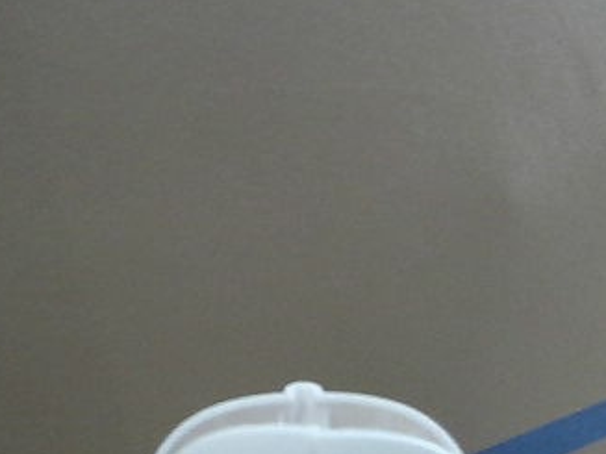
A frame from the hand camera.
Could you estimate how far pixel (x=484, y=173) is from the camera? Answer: 25.9 cm.
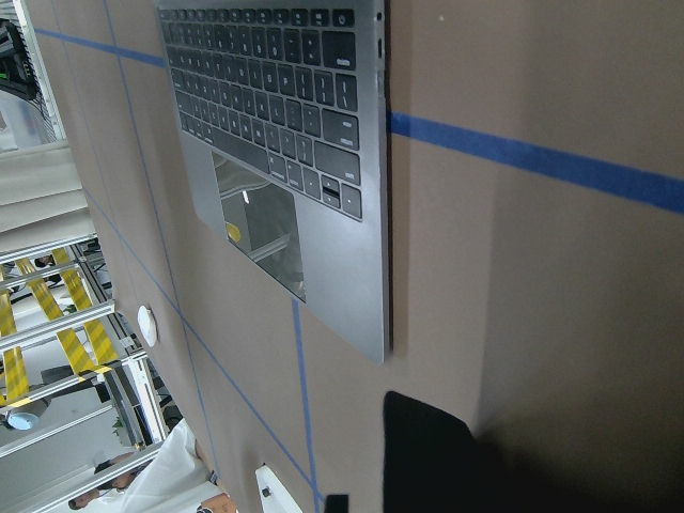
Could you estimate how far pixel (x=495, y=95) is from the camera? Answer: 18.2 cm.
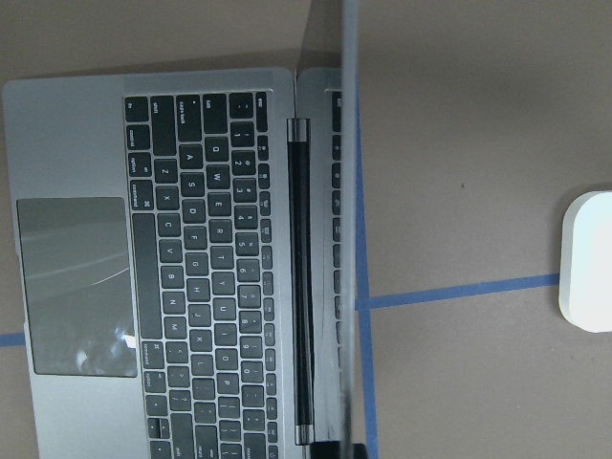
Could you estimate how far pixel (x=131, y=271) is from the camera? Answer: 33.7 cm.
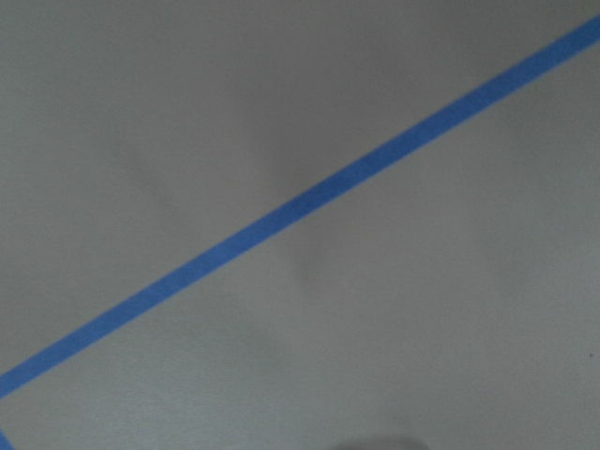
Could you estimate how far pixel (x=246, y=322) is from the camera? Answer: 21.3 cm.
